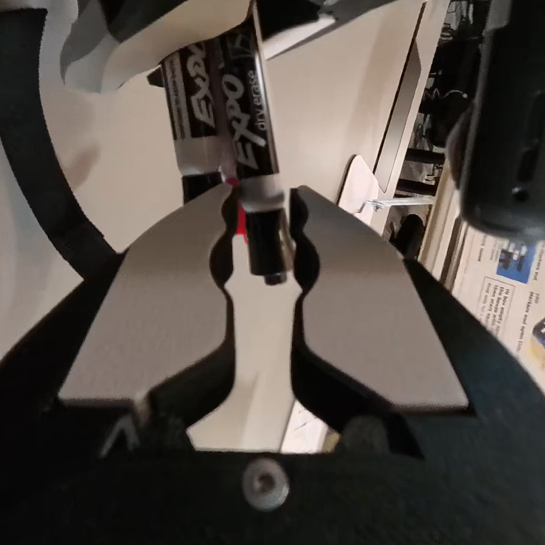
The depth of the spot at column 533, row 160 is 8.6 cm.
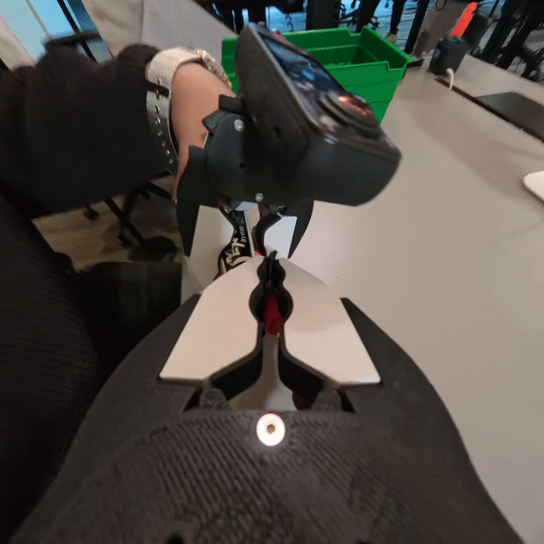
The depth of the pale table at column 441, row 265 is 25.3 cm.
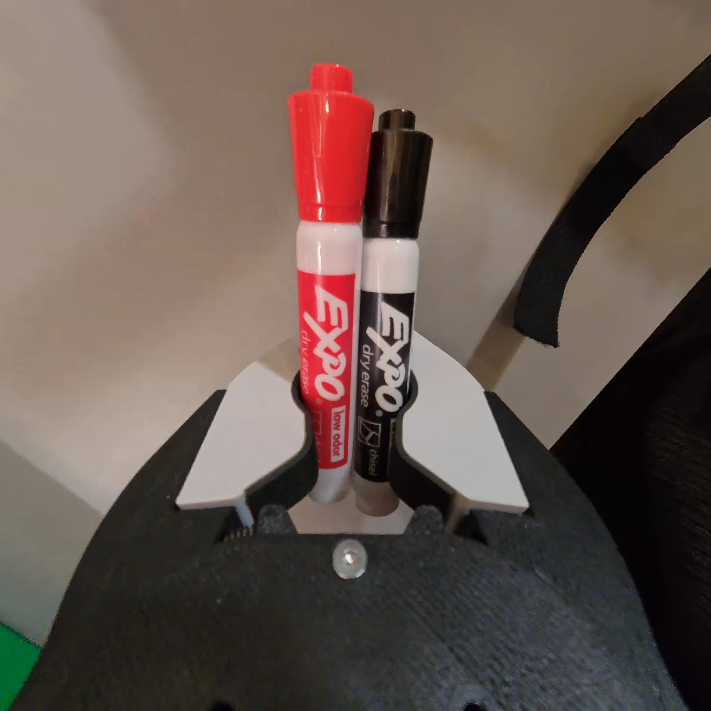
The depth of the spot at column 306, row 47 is 13.7 cm.
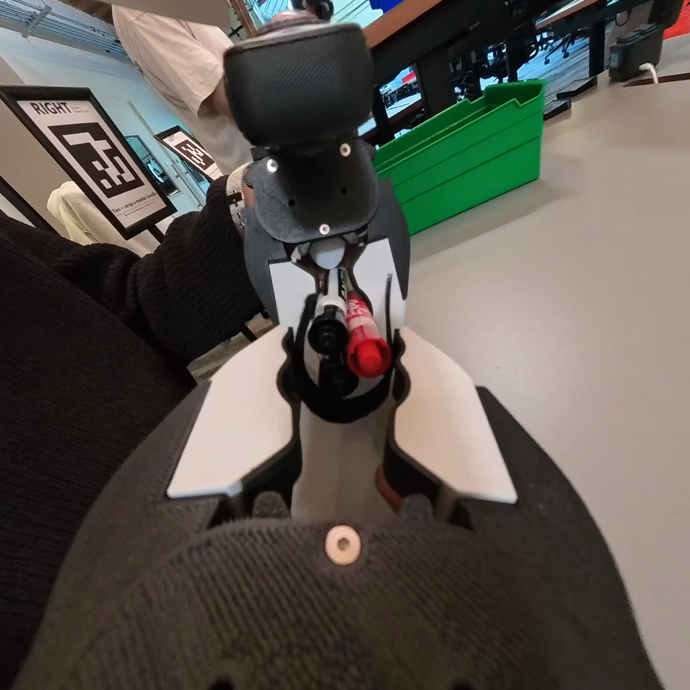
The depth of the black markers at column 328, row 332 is 12.1 cm.
